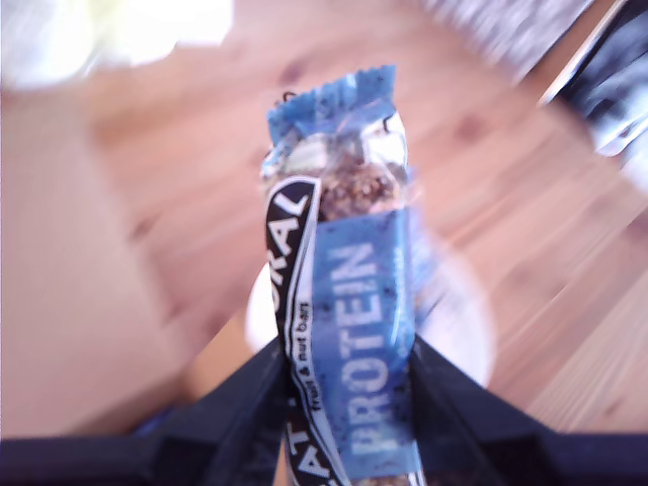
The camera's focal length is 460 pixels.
How much farther away does the spot at x=51, y=38 sit than the spot at x=314, y=238 in cm?
roughly 33.4 cm
how far away is the spot at x=447, y=134 from the spot at x=314, y=238
I need it in cm.
roughly 59.9 cm
Compare the depth of the spot at x=172, y=120 and the spot at x=10, y=188. Which is farther?
the spot at x=172, y=120
